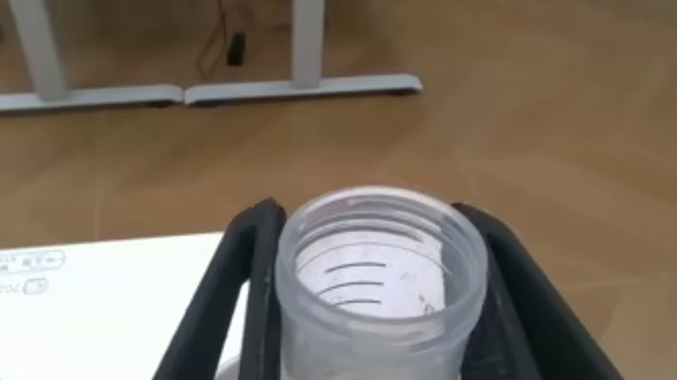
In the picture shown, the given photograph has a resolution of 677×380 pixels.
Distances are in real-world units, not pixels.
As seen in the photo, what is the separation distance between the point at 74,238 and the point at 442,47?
1130 mm

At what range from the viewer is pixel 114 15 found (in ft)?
6.380

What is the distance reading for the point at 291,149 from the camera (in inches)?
59.40

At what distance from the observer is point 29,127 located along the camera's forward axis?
151.9cm

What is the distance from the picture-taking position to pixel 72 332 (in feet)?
0.834

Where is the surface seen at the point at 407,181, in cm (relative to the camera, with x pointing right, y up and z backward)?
(14.8, 1.4, -144.6)

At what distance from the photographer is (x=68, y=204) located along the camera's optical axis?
133.1 centimetres

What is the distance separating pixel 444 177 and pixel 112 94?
81.1 centimetres

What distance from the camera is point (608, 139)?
161.2 centimetres

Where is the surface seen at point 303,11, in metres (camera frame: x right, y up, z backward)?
(-0.079, 0.393, -1.510)

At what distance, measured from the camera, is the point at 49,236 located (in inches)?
49.50

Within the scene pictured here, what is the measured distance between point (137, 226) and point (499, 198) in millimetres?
754

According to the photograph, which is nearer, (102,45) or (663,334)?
(663,334)

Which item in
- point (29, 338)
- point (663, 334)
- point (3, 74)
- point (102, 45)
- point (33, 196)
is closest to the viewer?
point (29, 338)

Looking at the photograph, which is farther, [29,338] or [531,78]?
[531,78]

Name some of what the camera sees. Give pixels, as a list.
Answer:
- tube [379, 289]

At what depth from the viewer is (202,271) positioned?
0.921 ft

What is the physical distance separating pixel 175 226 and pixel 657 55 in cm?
143.9
